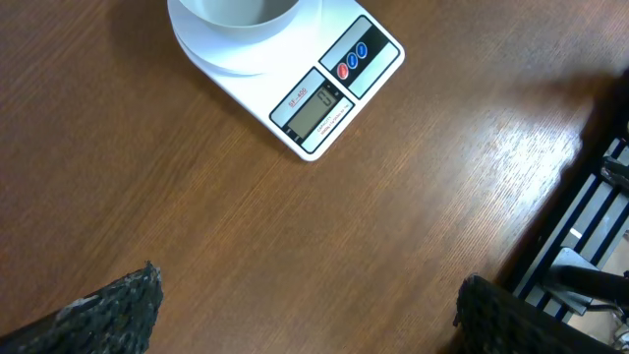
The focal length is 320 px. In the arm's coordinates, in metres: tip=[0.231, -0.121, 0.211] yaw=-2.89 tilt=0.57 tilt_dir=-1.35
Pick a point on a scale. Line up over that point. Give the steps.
Scale: at (305, 77)
Going straight down, the gripper lands at: (308, 236)
Gap right in the picture ≈ -0.005 m
Gap up in the picture ≈ 0.152 m
Picture right, in the arm's axes = (cos(yaw), sin(yaw)) = (cos(-2.89), sin(-2.89)) = (-0.969, -0.249)
Picture up, in the arm's axes = (-sin(yaw), cos(yaw)) = (0.249, -0.969)
Move = gap right × picture right + gap up × picture up = -0.005 × (-0.969, -0.249) + 0.152 × (0.249, -0.969) = (0.043, -0.146) m
Target = tip + move = (0.231, -0.121) + (0.043, -0.146) = (0.274, -0.267) m
Distance to move = √(0.043² + (-0.146)²) = 0.152 m
Lined up to begin with (within 0.02 m)? 0.152 ≥ 0.02, so no
